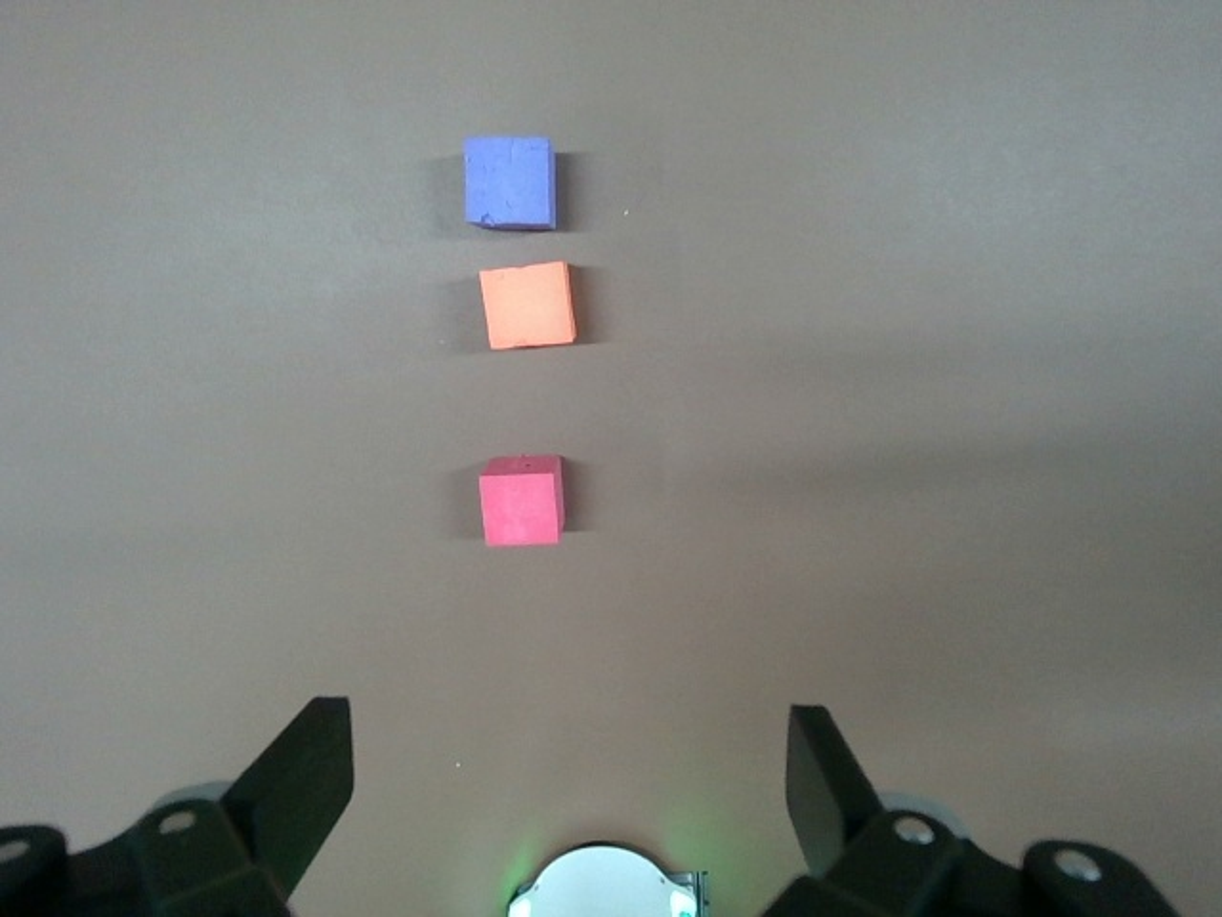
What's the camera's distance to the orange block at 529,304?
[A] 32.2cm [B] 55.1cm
B
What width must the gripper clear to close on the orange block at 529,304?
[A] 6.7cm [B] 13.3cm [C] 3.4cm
A
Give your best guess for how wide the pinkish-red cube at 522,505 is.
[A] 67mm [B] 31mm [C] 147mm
A
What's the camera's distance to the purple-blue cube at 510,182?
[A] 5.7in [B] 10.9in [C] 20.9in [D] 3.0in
C
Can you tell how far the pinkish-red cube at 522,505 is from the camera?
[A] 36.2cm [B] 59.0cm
B
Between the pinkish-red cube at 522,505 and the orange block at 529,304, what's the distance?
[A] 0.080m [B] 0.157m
B
